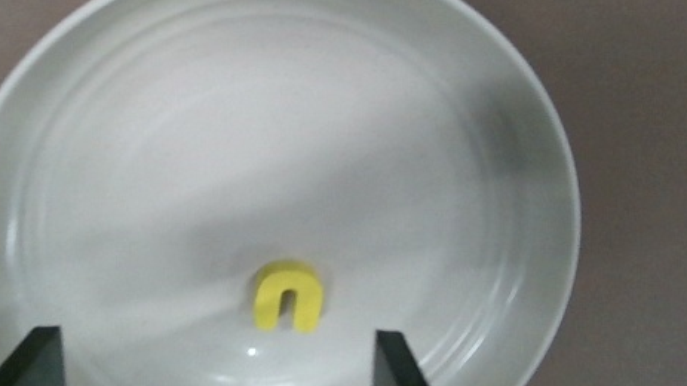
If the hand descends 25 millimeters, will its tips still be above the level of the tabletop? yep
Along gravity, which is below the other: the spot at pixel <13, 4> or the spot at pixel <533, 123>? the spot at pixel <13, 4>
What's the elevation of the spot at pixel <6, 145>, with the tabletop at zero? approximately 19 millimeters
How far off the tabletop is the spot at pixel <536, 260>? approximately 18 millimeters
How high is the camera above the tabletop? approximately 187 millimeters
